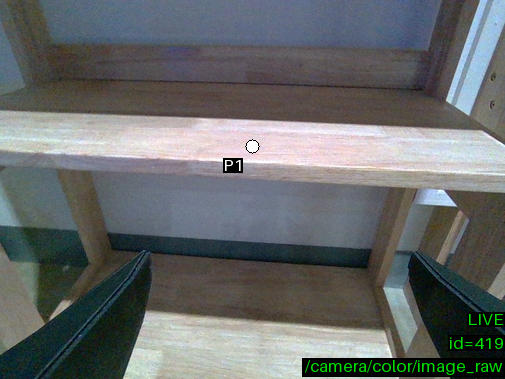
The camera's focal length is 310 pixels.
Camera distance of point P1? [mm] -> ~299 millimetres.
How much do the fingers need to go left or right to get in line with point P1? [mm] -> 8 millimetres left.
